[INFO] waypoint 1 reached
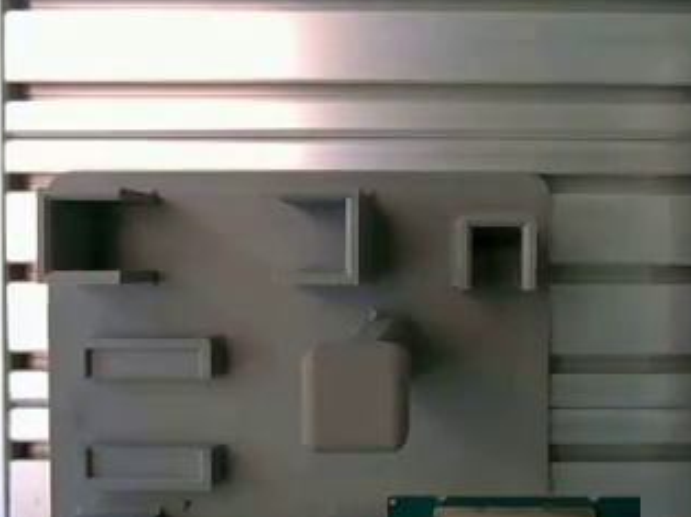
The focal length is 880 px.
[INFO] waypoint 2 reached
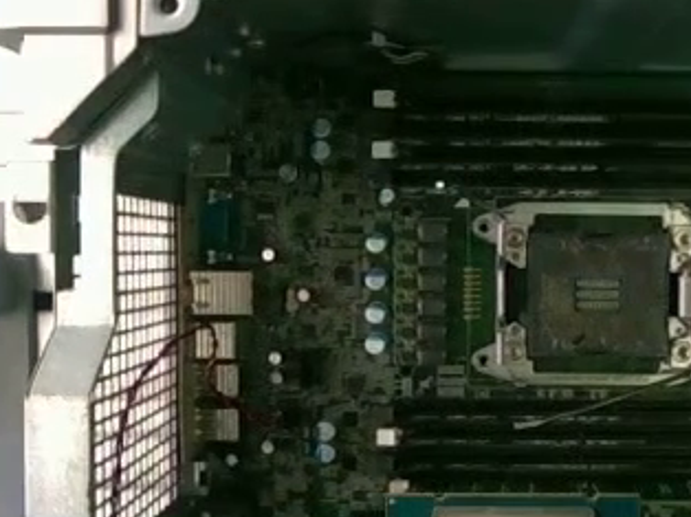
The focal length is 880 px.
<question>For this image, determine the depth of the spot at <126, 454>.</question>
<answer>27.7 cm</answer>
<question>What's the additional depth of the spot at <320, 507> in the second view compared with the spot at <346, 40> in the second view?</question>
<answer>5.4 cm</answer>
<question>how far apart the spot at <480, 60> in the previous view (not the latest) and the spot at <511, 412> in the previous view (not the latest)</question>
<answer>15.4 cm</answer>
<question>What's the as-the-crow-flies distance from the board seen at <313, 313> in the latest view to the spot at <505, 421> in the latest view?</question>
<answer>9.1 cm</answer>
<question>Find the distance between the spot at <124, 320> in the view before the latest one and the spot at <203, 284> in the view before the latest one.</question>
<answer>3.8 cm</answer>
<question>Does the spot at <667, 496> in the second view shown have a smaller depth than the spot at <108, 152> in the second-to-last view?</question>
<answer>yes</answer>
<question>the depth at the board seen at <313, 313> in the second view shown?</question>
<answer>36.8 cm</answer>
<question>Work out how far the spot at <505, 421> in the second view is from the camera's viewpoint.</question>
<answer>35.7 cm</answer>
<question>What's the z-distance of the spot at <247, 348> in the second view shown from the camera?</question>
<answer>36.8 cm</answer>
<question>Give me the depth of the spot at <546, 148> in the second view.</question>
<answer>35.4 cm</answer>
